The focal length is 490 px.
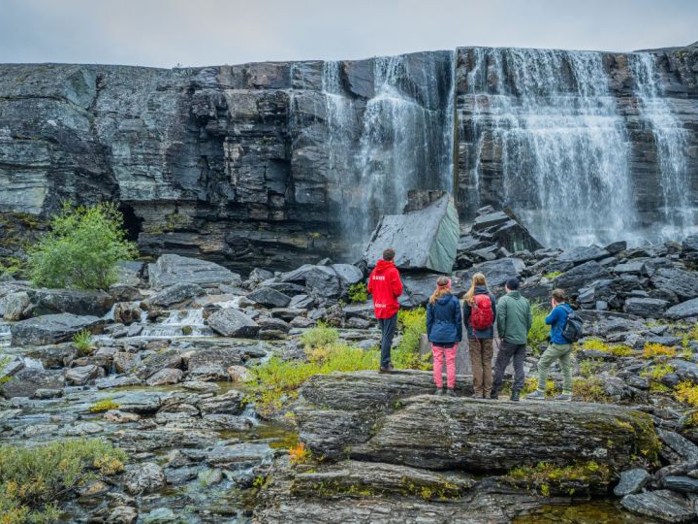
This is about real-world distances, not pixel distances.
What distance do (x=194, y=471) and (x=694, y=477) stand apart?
6877mm

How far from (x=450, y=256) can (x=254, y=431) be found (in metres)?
14.0

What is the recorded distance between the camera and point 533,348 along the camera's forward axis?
13270 mm

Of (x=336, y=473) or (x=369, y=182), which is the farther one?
(x=369, y=182)

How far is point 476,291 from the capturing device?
8.03 m

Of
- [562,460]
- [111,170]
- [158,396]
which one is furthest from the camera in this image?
[111,170]

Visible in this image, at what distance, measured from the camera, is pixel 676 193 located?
1194 inches

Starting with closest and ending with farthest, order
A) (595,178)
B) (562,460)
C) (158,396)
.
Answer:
(562,460)
(158,396)
(595,178)

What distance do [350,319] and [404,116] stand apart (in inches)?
728

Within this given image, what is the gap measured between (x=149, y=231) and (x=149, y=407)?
28566 millimetres

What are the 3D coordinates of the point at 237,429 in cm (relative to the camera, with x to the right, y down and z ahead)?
(-209, 318, 959)

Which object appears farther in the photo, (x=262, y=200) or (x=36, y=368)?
(x=262, y=200)

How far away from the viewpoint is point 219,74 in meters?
36.2

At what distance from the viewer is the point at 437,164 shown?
3297 centimetres

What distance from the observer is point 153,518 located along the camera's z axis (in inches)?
247

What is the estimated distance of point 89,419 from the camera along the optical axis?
10.2 m

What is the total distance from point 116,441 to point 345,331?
10170 millimetres

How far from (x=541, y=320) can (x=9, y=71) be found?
41.5 m

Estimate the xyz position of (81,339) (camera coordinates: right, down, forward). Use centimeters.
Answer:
(-840, 244, 1627)

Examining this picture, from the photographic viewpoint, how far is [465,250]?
81.0 ft

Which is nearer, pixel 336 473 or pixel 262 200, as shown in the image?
pixel 336 473

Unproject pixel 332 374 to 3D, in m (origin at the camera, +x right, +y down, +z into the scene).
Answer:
(-0.26, 1.81, 8.03)

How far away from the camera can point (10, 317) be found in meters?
21.2
